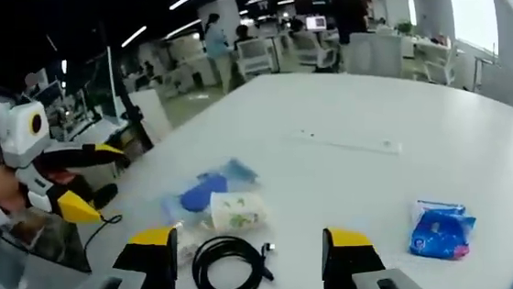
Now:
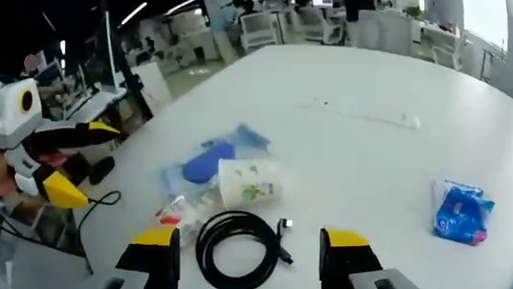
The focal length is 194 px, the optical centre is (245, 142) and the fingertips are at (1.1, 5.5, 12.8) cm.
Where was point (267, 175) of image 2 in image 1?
[253, 206]
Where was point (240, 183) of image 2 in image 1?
[229, 213]
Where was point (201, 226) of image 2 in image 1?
[197, 248]
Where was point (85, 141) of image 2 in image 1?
[91, 161]
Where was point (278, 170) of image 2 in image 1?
[262, 201]
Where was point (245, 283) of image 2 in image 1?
out of view
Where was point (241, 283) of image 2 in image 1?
out of view
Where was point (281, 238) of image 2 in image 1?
[265, 259]
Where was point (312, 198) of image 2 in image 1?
[293, 225]
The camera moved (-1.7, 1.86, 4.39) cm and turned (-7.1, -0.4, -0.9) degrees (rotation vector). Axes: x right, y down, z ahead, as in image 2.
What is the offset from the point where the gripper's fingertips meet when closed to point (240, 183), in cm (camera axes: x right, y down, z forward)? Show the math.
Match in image 1: (229, 213)
Lens distortion: too large to triangulate
Depth ≈ 24.1 cm
Right of the camera = (x − centre x) × depth ÷ focal length = (240 − 245) × 24.1 ÷ 194 = -0.6 cm
Down from the camera = (y − centre y) × depth ÷ focal length = (183 − 142) × 24.1 ÷ 194 = 5.1 cm
Offset = (right, down, depth) − fingertips = (-0.6, 5.1, 24.1) − (1.1, 5.5, 12.8) = (-1.7, -0.4, 11.3) cm
Between the fingers? no
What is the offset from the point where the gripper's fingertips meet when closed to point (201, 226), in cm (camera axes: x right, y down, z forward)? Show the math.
Match in image 1: (197, 248)
Lens distortion: too large to triangulate
Depth ≈ 23.9 cm
Right of the camera ≈ -5.8 cm
Down from the camera ≈ 11.3 cm
Offset = (right, down, depth) − fingertips = (-5.8, 11.3, 23.9) − (1.1, 5.5, 12.8) = (-6.9, 5.8, 11.1) cm
Between the fingers? no
